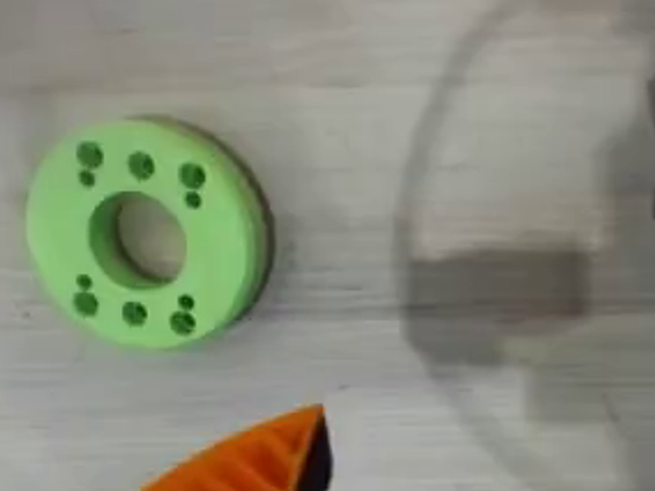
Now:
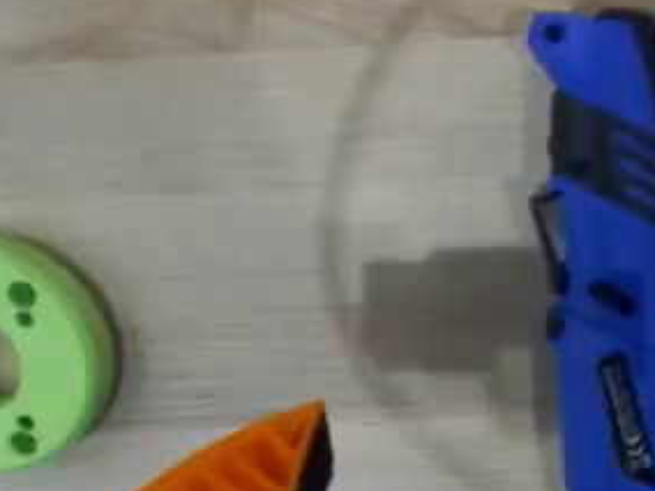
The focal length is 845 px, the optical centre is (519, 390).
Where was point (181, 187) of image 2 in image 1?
[340, 81]
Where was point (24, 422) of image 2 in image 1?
[185, 302]
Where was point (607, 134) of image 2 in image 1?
out of view
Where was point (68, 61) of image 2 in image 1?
out of view
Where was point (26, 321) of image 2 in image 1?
[194, 203]
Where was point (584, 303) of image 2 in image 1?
out of view
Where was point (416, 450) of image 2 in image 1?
[545, 349]
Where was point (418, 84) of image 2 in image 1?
out of view
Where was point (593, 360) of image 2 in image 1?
out of view
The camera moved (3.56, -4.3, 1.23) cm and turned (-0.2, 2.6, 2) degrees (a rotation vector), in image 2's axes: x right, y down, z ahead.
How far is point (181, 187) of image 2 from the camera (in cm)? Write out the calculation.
Same point in image 1: (340, 81)
Lens distortion: small
Corrected for the turn = (340, 81) rotated by (0.2, -2.6, -2) degrees = (288, 81)
Parallax in x = 288 - 181 = 107 px
Pixels from centre = 288 - 519 = -231 px
Depth = (focal length * move right - pixels from centre * move ahead) / parallax = (845 * 3.56 - (-231) * 1.23) / 107 = (3008.2 - (-284.13)) / 107 = 3292.33 / 107 = 30.8 cm
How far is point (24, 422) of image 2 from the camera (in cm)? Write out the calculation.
Same point in image 1: (185, 302)
Lens distortion: small
Corrected for the turn = (185, 302) rotated by (0.2, -2.6, -2) degrees = (137, 310)
Parallax in x = 137 - 24 = 113 px
Pixels from centre = 137 - 519 = -382 px
Depth = (focal length * move right - pixels from centre * move ahead) / parallax = (845 * 3.56 - (-382) * 1.23) / 113 = (3008.2 - (-469.86)) / 113 = 3478.06 / 113 = 30.8 cm
